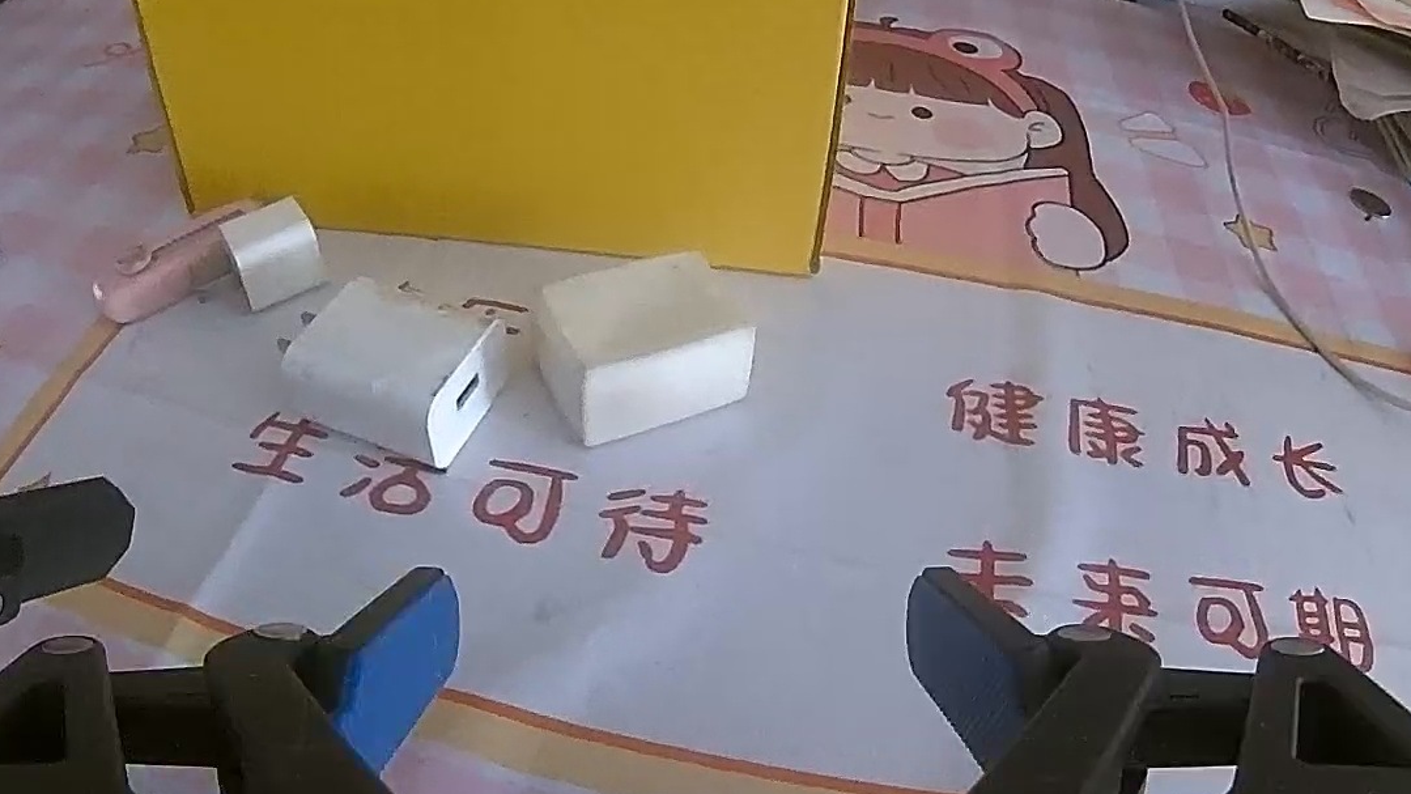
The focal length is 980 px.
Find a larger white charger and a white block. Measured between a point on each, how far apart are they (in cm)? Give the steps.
Larger white charger: pixel (391, 369), depth ~ 25.2 cm
White block: pixel (646, 344), depth ~ 25.9 cm
Difference across the image ~ 6.8 cm
Depth difference = 25.9 - 25.2 = 0.7 cm
Straight-line distance = sqrt(difference across the image**2 + depth difference**2) = sqrt(6.8**2 + 0.7**2) = 6.8 cm
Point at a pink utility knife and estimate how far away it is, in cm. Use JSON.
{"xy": [168, 266], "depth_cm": 30.2}
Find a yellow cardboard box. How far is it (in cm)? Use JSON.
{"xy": [501, 71], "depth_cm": 28.7}
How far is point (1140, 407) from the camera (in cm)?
28.6
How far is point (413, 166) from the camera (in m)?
0.316
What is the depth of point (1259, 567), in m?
0.240
